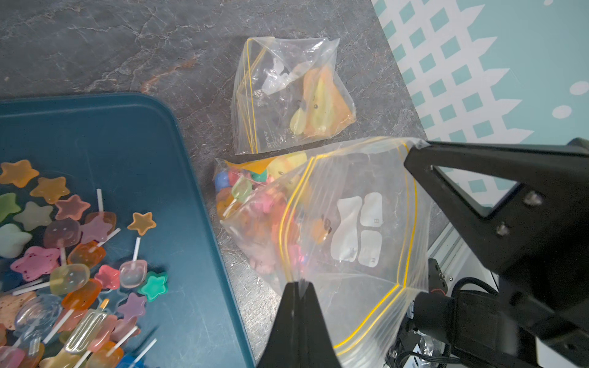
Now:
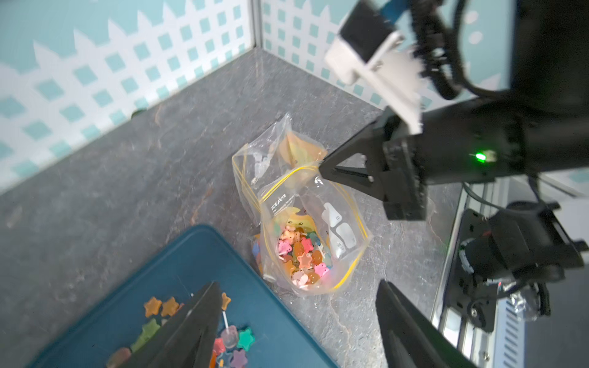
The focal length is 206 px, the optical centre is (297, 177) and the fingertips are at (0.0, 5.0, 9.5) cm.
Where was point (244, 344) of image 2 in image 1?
[150, 293]
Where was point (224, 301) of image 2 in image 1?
[145, 224]
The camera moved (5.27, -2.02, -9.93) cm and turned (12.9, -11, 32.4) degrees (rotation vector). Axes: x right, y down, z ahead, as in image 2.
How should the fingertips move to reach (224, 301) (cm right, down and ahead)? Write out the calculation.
Match in image 1: (145, 224)
Lens distortion: small, but non-square pixels can throw off triangulation
Depth by eye ~ 29.9 cm
Right of the camera ~ -10.6 cm
Down from the camera ~ 16.8 cm
From the fingertips = (right, down, depth) - fingertips = (-10.6, 16.8, 29.9) - (0.0, 5.0, 9.5) = (-10.6, 11.8, 20.4) cm
Is that point where the fingertips would close? no
